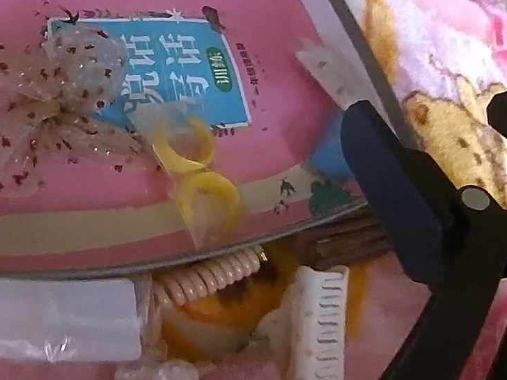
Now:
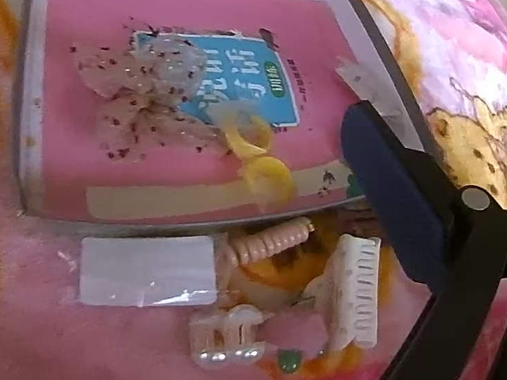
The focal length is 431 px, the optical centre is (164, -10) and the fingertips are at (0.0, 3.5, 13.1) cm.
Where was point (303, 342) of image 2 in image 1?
out of view
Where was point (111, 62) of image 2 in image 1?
[1, 67]
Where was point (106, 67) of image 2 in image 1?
out of view
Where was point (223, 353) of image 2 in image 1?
out of view
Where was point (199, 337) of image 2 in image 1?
out of view
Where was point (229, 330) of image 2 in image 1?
out of view
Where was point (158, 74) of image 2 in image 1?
[66, 75]
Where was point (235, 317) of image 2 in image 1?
[164, 375]
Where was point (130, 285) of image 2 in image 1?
[39, 335]
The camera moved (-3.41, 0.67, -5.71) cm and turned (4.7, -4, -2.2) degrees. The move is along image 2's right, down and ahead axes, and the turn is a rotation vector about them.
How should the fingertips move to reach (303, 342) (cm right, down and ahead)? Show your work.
Same point in image 1: out of view, so can't triangulate
Depth by eye ≈ 16.2 cm
Right of the camera ≈ 7.4 cm
Down from the camera ≈ 18.7 cm
Offset = (right, down, depth) − fingertips = (7.4, 18.7, 16.2) − (0.0, 3.5, 13.1) = (7.4, 15.2, 3.1) cm
Would the fingertips close on that exact spot? no
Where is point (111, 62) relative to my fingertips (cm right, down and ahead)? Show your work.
Same point in image 1: (1, 67)
Lens distortion: too large to triangulate
Depth by eye ≈ 26.1 cm
Right of the camera = (x − centre x) × depth / focal length = (111 − 164) × 26.1 / 431 = -3.2 cm
Down from the camera = (y − centre y) × depth / focal length = (62 − (-10)) × 26.1 / 431 = 4.4 cm
Offset = (right, down, depth) − fingertips = (-3.2, 4.4, 26.1) − (0.0, 3.5, 13.1) = (-3.2, 0.9, 13.0) cm
Would the fingertips close on that exact spot? no
